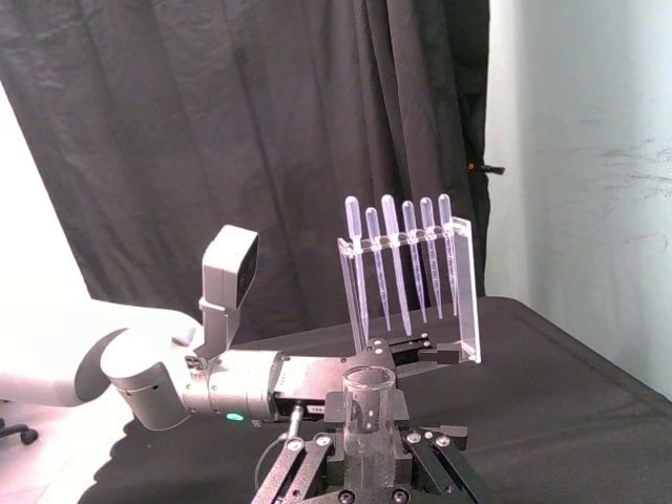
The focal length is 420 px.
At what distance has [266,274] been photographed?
1.251 metres

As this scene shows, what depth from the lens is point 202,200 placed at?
1215 mm

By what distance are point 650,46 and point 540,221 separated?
1.692ft

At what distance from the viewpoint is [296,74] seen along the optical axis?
1.093 m

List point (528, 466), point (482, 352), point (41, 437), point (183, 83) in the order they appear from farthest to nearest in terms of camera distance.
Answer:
point (41, 437), point (183, 83), point (482, 352), point (528, 466)

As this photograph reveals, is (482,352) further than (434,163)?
No

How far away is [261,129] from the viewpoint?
3.746ft

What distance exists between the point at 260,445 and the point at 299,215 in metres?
0.797

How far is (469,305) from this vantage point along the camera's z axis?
0.539 m

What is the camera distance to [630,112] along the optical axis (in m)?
0.755

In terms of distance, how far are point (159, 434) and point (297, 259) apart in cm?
74.4

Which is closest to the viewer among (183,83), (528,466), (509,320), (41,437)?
(528,466)

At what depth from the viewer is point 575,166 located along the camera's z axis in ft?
3.080

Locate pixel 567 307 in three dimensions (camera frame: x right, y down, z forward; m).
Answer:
(0.598, 0.128, 1.081)

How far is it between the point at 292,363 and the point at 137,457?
0.922 feet

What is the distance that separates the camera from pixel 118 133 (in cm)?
119.3

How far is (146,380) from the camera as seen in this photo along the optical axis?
338 millimetres

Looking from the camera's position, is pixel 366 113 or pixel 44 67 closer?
pixel 366 113

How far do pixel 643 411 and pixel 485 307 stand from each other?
0.324 meters

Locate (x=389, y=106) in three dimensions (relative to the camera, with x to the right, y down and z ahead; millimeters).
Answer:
(110, -341, 924)

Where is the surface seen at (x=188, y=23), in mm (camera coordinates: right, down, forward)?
(-404, -627, 1092)

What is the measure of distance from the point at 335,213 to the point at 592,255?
0.649m
